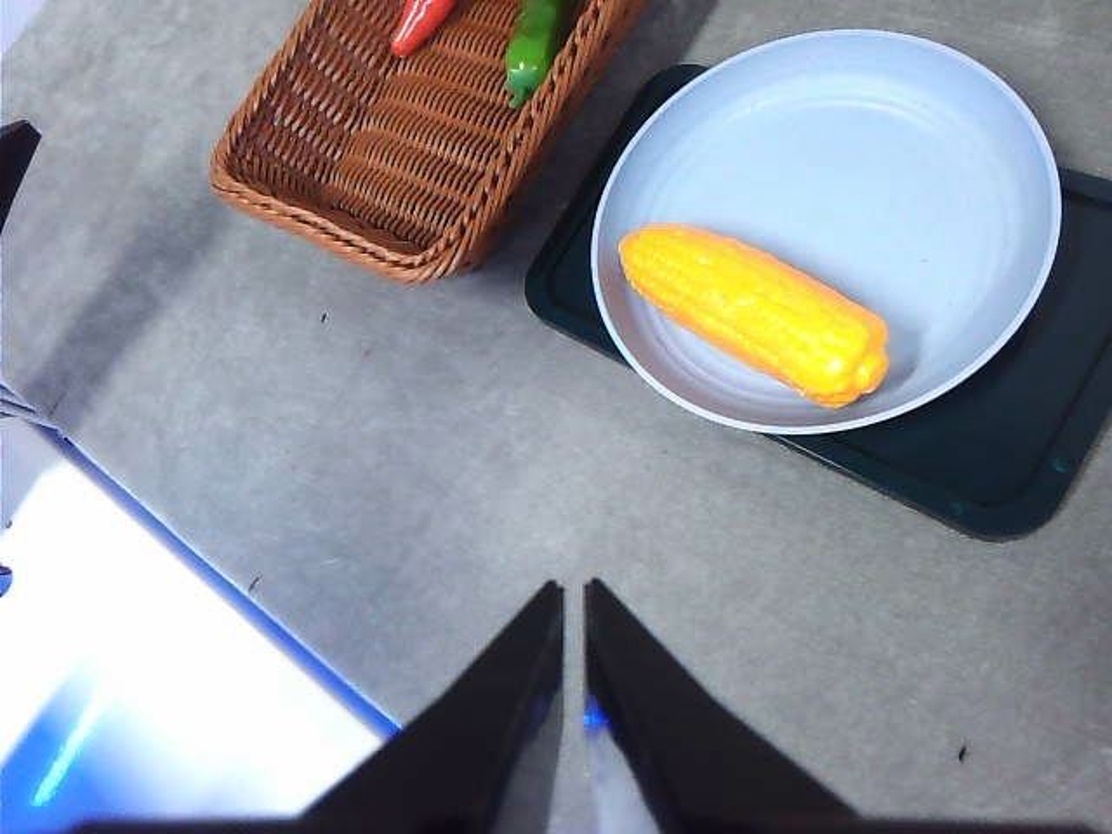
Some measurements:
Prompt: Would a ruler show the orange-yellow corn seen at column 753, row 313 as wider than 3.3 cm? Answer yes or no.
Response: Yes.

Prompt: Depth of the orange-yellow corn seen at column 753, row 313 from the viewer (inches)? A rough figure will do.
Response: 13 in.

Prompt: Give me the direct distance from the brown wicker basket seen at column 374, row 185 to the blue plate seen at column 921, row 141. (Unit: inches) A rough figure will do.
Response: 12 in.

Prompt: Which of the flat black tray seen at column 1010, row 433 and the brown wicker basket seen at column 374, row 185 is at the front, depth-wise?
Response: The flat black tray.

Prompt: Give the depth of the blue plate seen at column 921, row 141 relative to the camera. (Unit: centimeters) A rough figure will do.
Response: 37 cm.

